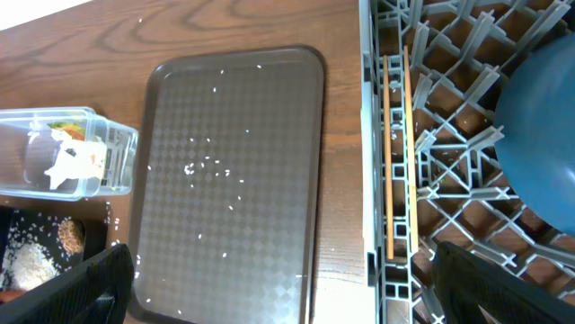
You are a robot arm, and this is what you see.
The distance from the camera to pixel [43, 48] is 61.6 cm.
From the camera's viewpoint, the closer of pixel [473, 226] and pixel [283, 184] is pixel [473, 226].
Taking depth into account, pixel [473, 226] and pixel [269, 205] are 24.1 cm apart.
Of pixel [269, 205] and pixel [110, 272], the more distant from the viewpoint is pixel [269, 205].
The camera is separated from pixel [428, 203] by 33.3 cm.
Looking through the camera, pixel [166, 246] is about 44.5 cm away.
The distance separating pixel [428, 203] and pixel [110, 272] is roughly 33.0 cm.
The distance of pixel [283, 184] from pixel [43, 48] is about 62.0 cm.
